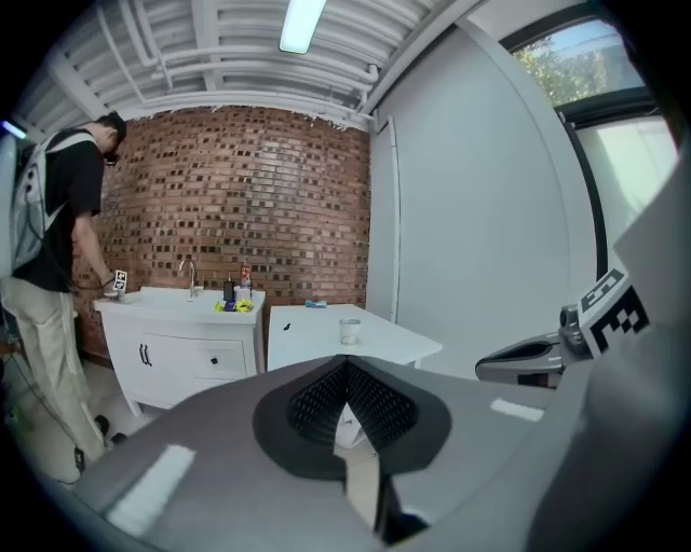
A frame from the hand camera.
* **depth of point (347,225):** 133 centimetres
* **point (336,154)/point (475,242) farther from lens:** point (336,154)
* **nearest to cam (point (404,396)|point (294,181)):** point (404,396)
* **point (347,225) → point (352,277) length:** 44 centimetres
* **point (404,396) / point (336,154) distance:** 166 centimetres
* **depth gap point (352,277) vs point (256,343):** 62 centimetres
